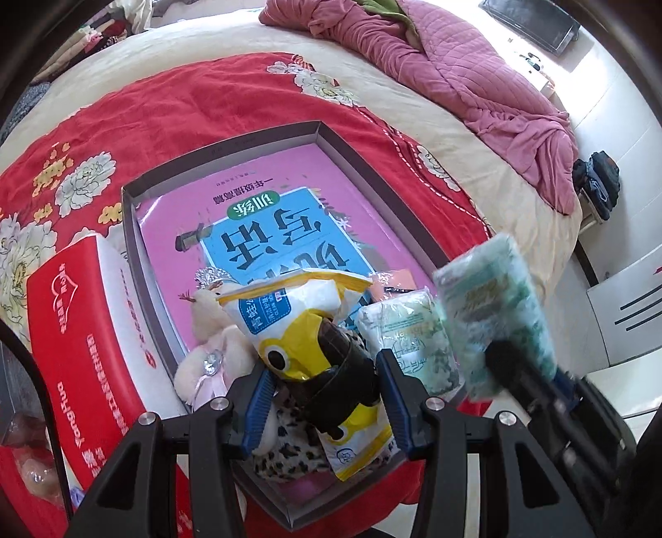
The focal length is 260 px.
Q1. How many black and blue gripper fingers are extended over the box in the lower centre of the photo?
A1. There are two gripper fingers extended over the box.

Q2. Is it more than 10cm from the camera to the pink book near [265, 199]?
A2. Yes.

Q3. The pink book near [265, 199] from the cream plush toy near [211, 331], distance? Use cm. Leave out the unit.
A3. 14.5

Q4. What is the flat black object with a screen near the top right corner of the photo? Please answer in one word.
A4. Television

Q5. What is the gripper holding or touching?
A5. The gripper is holding a dark brown and black object between its fingers.

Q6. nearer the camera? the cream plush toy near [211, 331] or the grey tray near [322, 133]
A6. cream plush toy

